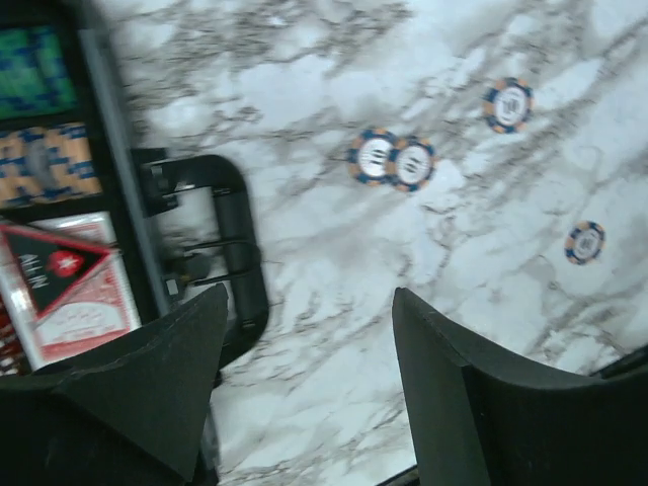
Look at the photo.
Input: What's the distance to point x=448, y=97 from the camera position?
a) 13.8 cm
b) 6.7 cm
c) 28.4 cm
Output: c)
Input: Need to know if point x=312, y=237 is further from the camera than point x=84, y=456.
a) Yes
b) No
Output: a)
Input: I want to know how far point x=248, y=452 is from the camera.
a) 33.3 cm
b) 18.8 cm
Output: a)
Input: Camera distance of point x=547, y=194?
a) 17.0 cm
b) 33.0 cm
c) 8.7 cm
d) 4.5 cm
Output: b)
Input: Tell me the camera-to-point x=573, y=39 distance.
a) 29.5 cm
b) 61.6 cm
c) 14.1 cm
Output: a)
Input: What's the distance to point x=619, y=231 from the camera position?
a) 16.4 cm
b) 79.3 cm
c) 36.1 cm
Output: c)
